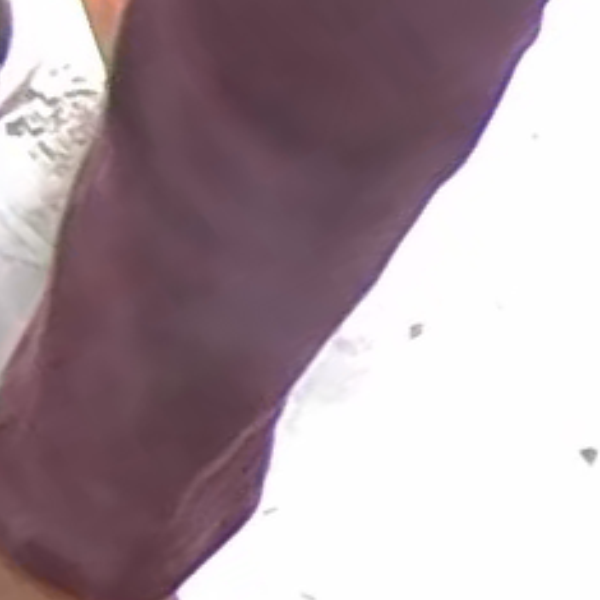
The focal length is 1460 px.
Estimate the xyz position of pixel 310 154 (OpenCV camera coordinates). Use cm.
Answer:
(0.2, -3.2, 32.3)

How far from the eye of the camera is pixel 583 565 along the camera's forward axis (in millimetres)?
866

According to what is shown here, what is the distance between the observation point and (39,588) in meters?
0.369

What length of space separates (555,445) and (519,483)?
37 mm

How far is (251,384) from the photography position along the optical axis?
1.182ft

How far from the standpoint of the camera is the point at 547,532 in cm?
87.4

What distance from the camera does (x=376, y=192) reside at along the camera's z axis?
0.339m

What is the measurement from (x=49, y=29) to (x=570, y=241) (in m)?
1.011

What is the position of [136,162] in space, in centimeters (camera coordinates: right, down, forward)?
(-3.8, -3.2, 33.5)

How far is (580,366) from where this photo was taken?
943 mm

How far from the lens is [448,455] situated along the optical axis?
0.885 m

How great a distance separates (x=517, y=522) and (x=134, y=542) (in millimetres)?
542

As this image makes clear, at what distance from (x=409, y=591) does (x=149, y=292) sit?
1.726ft

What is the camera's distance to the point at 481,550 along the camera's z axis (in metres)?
0.853

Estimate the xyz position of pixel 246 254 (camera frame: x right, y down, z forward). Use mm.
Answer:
(-12, -10, 332)

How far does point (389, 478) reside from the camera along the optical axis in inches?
33.98

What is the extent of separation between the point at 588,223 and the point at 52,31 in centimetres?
100.3

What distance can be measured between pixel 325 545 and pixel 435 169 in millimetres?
506
